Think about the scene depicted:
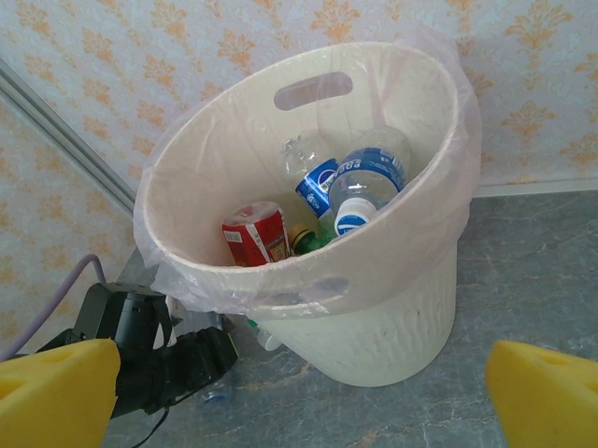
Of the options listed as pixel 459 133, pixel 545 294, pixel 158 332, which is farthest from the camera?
pixel 545 294

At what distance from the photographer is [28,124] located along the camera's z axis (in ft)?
2.17

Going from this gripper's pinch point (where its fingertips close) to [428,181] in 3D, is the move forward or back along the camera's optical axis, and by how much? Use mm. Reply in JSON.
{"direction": "forward", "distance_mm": 115}

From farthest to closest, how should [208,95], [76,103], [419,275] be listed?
[76,103] > [208,95] > [419,275]

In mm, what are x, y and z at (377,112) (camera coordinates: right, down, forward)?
(80, -116, 388)

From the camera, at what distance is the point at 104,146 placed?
28.70 inches

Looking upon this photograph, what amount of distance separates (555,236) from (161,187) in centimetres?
47.5

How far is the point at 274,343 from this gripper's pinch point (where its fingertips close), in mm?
429

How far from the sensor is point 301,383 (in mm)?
465

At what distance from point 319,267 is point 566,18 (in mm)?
398

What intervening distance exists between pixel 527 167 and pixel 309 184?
356 mm

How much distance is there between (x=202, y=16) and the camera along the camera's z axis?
18.55 inches

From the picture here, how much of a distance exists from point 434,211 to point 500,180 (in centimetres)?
40.1

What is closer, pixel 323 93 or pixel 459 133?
pixel 459 133

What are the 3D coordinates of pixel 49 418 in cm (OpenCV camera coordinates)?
(-4.9, 3.8, 6.9)

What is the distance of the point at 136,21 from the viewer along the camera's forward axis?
0.50m

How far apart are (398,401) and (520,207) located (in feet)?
1.03

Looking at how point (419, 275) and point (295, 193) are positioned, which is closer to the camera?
point (419, 275)

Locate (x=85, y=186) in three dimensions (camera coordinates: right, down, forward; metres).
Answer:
(-0.456, -0.073, 0.760)

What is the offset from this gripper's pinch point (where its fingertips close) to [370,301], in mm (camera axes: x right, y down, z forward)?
(46, 20, 155)

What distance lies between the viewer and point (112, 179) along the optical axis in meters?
0.79

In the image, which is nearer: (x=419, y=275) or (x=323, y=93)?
(x=419, y=275)

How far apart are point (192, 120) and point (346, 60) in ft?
0.54

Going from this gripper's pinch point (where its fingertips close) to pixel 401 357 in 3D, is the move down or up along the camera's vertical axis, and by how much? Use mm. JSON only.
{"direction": "down", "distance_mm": 103}

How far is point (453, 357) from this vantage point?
0.42m

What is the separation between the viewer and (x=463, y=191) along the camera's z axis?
0.24 m

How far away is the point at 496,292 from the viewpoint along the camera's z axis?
1.468 feet
